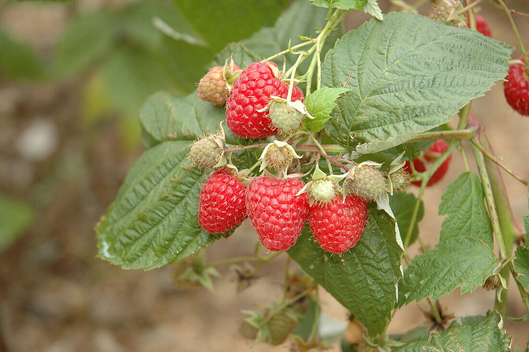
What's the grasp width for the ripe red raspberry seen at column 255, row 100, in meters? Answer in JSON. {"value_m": 0.021}
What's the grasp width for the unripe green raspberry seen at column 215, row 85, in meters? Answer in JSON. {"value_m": 0.010}
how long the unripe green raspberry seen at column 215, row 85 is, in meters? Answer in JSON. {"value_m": 0.014}
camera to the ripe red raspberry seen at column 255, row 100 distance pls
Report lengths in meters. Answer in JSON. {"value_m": 0.206}
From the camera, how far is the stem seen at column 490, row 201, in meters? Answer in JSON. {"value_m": 0.234}
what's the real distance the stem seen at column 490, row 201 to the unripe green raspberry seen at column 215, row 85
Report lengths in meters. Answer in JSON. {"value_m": 0.098}
